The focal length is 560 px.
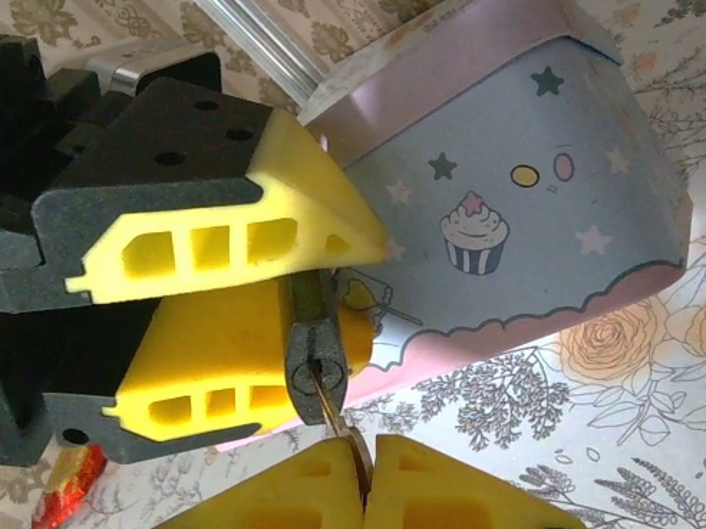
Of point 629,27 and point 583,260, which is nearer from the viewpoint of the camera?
point 583,260

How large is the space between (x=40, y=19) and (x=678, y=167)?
67.2cm

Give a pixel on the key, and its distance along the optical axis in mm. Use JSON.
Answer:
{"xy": [360, 453], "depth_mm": 84}

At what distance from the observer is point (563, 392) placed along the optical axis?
20.6 cm

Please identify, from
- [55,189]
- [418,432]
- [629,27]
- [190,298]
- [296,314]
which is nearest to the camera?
[55,189]

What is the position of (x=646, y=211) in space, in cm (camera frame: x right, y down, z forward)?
(6.3, -1.1, 11.9)

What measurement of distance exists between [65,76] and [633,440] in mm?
194

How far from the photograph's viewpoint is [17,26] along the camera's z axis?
2.006 ft

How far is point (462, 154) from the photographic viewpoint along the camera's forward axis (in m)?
0.13

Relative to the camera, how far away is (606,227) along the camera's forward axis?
0.393 feet

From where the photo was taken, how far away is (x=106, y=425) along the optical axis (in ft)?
0.42

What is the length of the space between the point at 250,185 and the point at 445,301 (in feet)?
0.20

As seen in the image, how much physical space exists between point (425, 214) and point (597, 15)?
0.29 m

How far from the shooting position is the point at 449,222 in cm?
13.5

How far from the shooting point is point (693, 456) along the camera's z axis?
0.531 ft

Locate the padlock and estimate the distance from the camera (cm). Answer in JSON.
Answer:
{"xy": [317, 372], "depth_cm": 11.7}

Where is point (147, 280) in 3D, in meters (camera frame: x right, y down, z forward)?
(-0.039, 0.003, 0.107)

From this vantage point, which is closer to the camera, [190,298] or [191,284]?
[191,284]

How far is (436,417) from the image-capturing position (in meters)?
0.24

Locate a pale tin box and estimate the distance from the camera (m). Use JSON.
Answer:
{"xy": [523, 202], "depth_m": 0.126}
